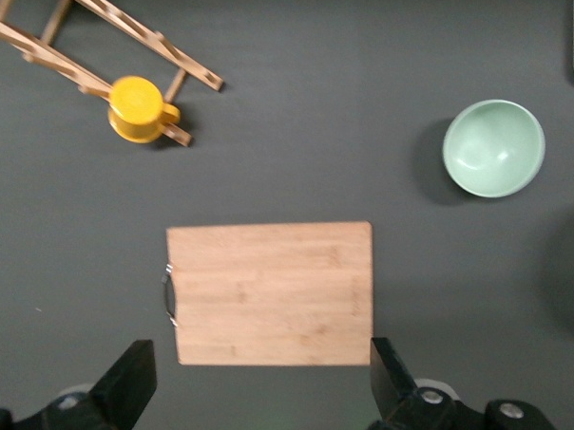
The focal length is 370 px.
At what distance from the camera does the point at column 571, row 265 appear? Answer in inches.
22.7
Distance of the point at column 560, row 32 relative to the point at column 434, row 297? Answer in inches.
17.2
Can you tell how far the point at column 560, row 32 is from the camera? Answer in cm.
54.3
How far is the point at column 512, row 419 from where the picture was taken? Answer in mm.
91
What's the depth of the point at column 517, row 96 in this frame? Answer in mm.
556
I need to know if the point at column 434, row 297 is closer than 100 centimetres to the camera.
yes
